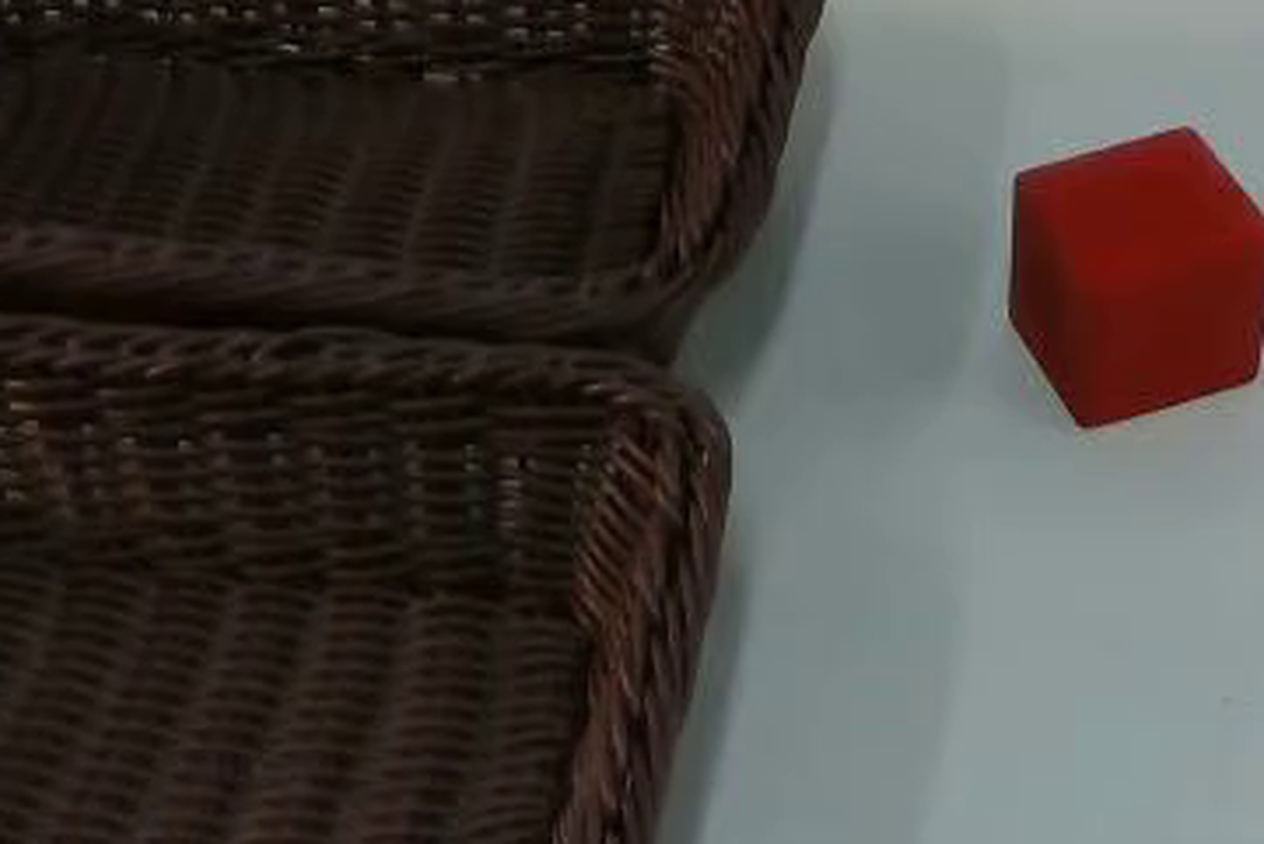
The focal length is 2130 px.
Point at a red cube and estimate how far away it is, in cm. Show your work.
Pixel: (1139, 271)
Opposite edges: (1107, 149), (1180, 405)
Size in the image = √((1180 - 1107)² + (405 - 149)²) = 266 px
Real size ≈ 6.6 cm
Depth = focal length · real size / size in the image = 2130 · 6.6 / 266 = 52.8 cm
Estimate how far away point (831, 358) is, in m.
0.56
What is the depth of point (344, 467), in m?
0.49
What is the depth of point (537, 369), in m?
0.47
